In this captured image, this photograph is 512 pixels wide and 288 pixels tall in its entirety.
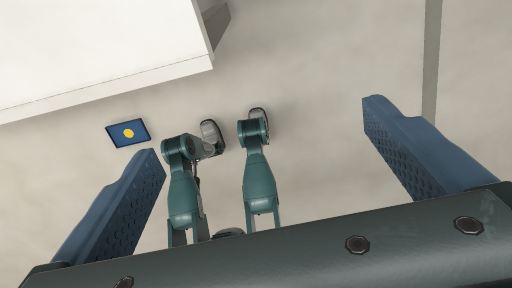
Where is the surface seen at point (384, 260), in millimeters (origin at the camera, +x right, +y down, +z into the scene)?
(23, 21, 53)

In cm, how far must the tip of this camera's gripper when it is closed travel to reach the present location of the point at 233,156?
145.6

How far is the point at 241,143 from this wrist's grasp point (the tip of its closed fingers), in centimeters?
85.0

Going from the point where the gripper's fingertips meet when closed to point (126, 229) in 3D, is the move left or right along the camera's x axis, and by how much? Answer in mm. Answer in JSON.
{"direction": "left", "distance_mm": 53}

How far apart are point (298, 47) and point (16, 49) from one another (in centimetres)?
103.3

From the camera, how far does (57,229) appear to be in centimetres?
187.5

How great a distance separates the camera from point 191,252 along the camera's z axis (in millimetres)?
66

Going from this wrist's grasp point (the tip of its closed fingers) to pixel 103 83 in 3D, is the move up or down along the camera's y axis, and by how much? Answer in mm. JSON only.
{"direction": "up", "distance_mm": 120}

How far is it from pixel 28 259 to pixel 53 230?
39.5cm

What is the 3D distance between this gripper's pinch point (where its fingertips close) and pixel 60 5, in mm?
562

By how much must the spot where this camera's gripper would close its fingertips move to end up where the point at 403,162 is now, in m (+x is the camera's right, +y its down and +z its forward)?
(0.053, 0.009, -0.048)

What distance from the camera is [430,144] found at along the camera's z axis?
9.6cm

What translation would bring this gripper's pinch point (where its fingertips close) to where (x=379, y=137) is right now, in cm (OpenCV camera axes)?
(5.4, 0.0, -2.6)

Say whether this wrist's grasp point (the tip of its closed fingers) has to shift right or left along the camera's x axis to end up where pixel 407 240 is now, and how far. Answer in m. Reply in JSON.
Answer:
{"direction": "right", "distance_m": 0.028}

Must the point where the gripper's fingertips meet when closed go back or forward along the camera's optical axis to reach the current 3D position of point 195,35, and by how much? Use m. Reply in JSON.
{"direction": "forward", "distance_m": 0.389}

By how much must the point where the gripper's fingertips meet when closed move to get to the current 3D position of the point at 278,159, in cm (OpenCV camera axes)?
(12.6, 9.0, 146.1)

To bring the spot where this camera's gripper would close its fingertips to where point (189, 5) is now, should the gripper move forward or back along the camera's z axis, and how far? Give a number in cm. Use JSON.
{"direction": "forward", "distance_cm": 36.4}

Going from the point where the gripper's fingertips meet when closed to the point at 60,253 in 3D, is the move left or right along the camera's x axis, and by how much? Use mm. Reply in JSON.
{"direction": "left", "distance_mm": 67}

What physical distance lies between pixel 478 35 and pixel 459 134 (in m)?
0.51

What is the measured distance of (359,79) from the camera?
138.6 cm
